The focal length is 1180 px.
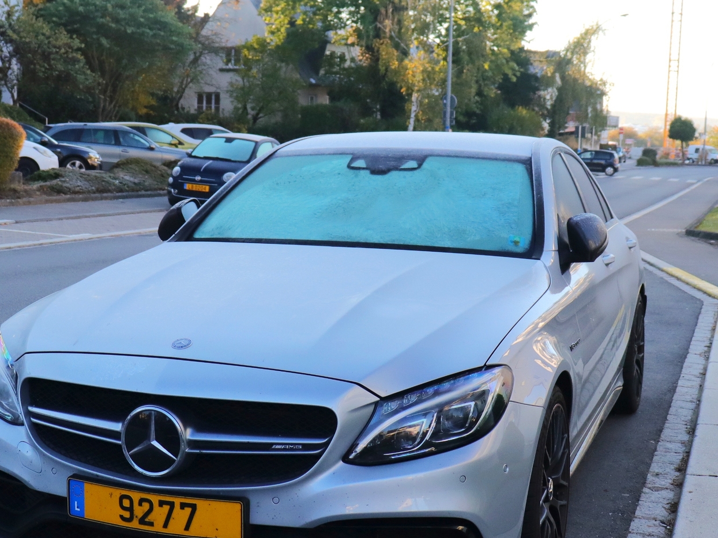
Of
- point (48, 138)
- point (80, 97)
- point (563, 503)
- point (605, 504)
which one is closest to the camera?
point (563, 503)

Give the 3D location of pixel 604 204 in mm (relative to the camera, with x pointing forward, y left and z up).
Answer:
(6307, -1296, 344)

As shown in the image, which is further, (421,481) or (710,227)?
(710,227)

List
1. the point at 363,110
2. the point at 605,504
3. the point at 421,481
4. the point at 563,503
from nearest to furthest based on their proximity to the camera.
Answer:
1. the point at 421,481
2. the point at 563,503
3. the point at 605,504
4. the point at 363,110

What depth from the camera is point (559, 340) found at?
4126mm

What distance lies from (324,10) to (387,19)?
13.1ft

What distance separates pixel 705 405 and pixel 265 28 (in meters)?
64.4

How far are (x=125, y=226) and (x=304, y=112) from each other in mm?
37291

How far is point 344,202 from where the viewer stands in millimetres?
4954

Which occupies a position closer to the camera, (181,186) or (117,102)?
(181,186)

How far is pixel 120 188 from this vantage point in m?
26.1

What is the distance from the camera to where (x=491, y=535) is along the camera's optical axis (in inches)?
134

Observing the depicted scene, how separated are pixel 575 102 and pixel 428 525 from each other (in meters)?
78.9

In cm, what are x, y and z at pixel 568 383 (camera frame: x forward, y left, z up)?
(417, -73, -40)

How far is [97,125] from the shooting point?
104 feet

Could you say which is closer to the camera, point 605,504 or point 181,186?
point 605,504

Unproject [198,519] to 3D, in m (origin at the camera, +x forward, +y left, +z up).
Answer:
(3.24, 0.44, -0.69)

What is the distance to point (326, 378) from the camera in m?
3.29

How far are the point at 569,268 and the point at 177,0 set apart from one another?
61.4 m

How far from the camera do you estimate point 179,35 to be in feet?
152

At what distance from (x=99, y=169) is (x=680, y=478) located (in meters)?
25.3

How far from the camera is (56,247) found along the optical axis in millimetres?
15782

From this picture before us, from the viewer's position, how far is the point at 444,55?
2066 inches
